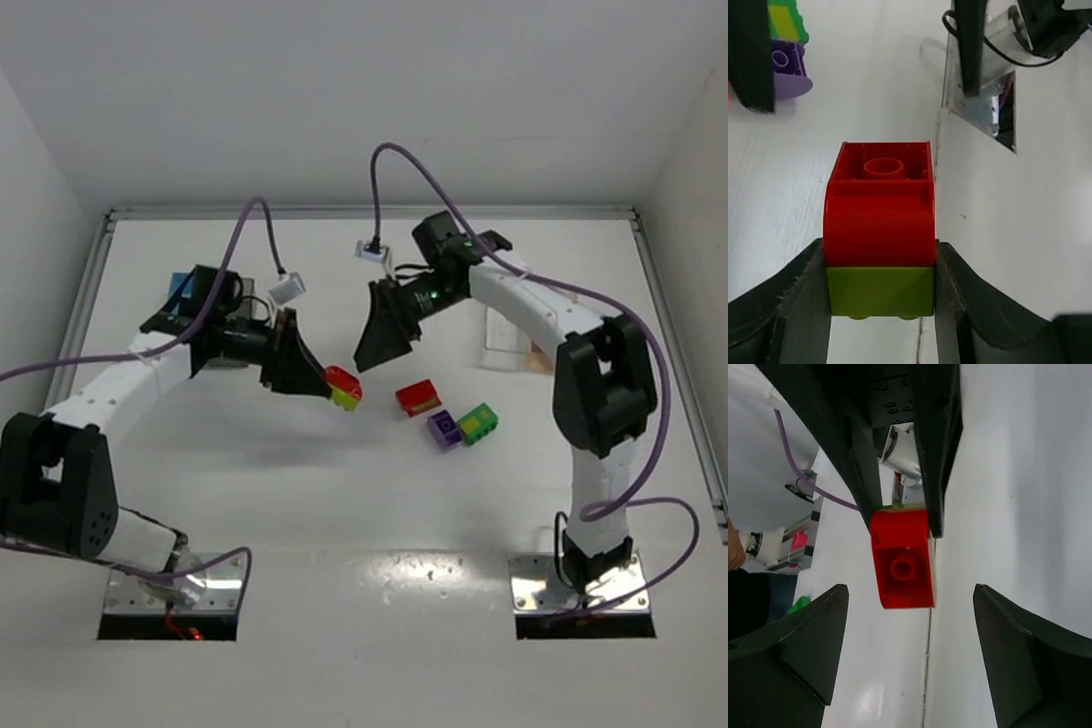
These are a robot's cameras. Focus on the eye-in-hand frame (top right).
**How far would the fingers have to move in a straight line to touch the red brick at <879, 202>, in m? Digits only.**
0.028

